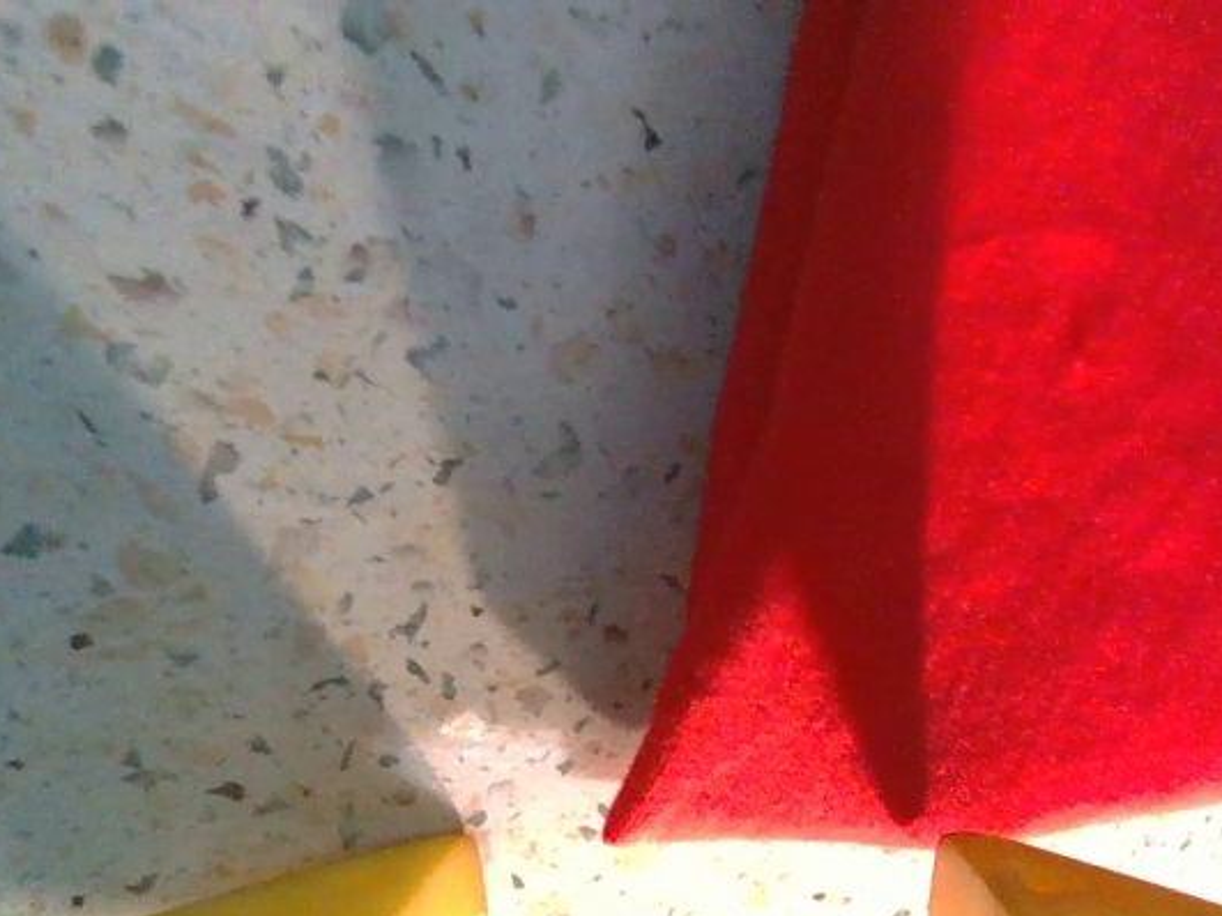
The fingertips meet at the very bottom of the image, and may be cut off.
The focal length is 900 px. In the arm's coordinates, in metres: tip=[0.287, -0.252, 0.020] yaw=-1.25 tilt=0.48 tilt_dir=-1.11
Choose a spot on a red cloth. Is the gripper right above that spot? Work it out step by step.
Red cloth: pixel (1066, 518)
Spot straight below the gripper: (670, 835)
Offset right in the picture ≈ 0.046 m
Offset up in the picture ≈ 0.031 m
Picture right, in the arm's axes = (cos(yaw), sin(yaw)) = (cos(-1.25), sin(-1.25)) = (0.315, -0.949)
Picture up, in the arm's axes = (-sin(yaw), cos(yaw)) = (0.949, 0.315)
Move = offset right × picture right + offset up × picture up = 0.046 × (0.315, -0.949) + 0.031 × (0.949, 0.315) = (0.044, -0.034) m
Goal = tip + move = (0.287, -0.252) + (0.044, -0.034) = (0.331, -0.286) m
Length of the move = √(0.044² + (-0.034)²) = 0.056 m
Lined up (within 0.02 m)? 0.056 ≥ 0.02, so no
